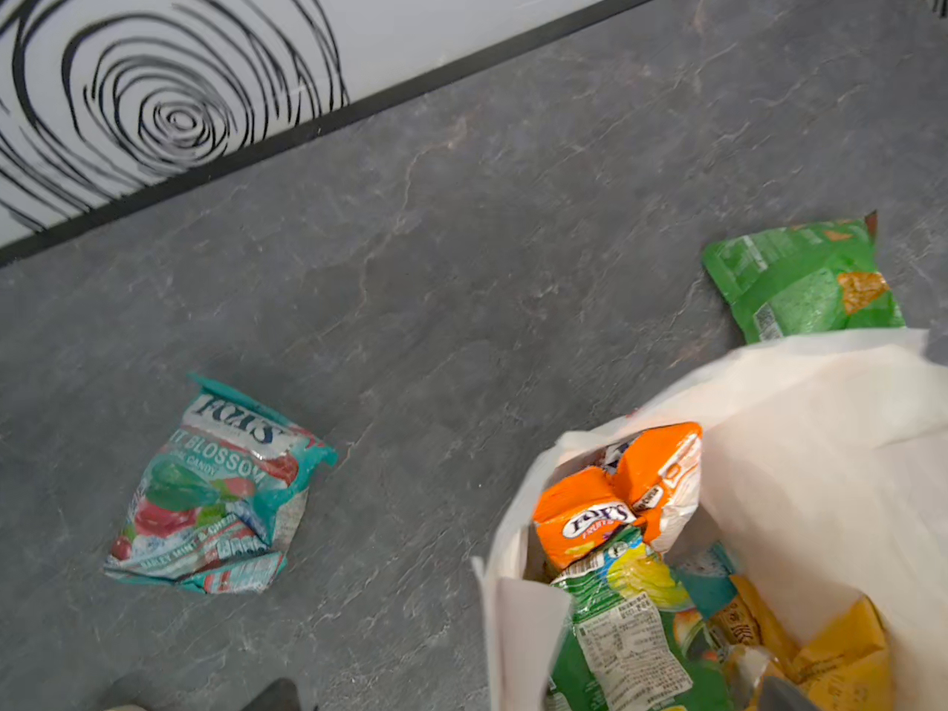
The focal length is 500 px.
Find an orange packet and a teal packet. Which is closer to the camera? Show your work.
Orange packet: at (583, 512), depth: about 26.0 cm
Teal packet: at (221, 493), depth: about 32.4 cm
Compare the depths: 26.0 < 32.4
Answer: orange packet
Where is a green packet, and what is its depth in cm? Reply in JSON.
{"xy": [796, 276], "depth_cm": 37.1}
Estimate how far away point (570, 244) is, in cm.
43.8
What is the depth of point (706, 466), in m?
0.30
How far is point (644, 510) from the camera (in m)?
0.28
